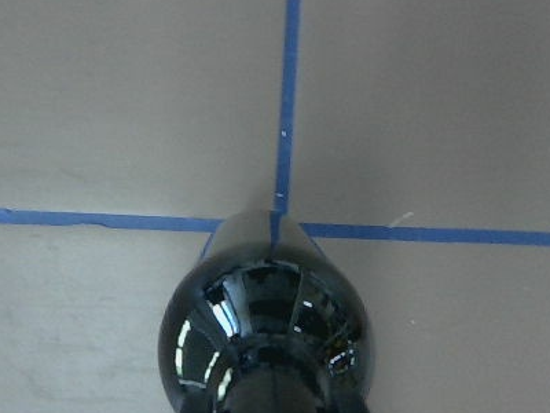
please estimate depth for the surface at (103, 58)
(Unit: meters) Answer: 0.430 meters
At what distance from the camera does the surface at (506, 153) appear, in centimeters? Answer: 45.8 centimeters
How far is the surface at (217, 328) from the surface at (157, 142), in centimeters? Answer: 26.9 centimeters
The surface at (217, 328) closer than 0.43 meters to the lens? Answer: yes
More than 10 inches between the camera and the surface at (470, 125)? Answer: yes
